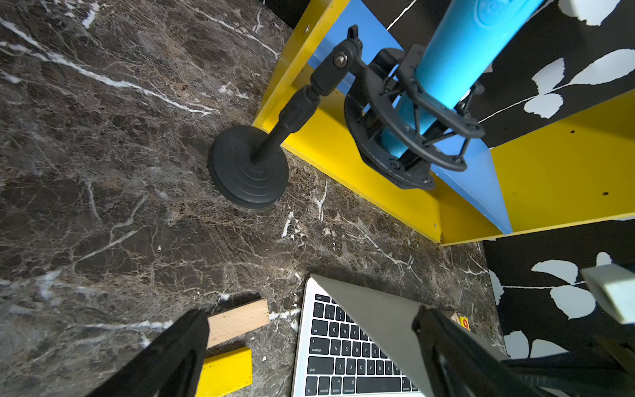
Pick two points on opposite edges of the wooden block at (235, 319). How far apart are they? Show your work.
True span: about 2.6 cm
Edge pixels: (231, 309), (241, 334)
Apparent span = sqrt((241 - 231)^2 + (334 - 309)^2) = 27 px
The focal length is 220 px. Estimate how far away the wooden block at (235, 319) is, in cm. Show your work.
Depth = focal length * true span / apparent span = 220 * 2.6 / 27 = 21.2 cm
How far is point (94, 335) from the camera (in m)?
0.178
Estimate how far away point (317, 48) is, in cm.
23.2
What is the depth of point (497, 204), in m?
0.438
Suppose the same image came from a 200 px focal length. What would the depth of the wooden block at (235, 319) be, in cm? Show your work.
Depth = focal length * true span / apparent span = 200 * 2.6 / 27 = 19.3 cm
